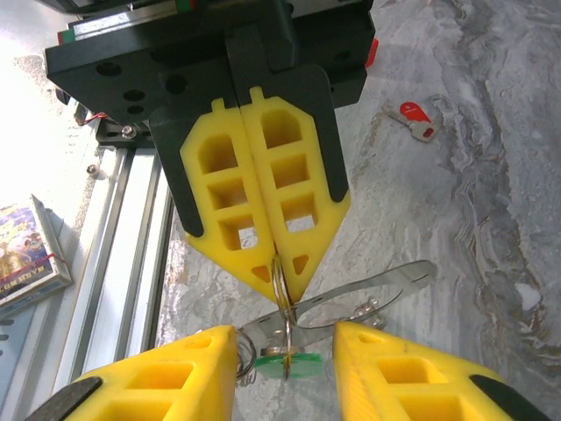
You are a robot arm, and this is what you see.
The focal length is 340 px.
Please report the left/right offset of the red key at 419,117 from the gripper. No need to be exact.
14 centimetres right
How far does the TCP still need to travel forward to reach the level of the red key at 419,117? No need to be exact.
30 centimetres
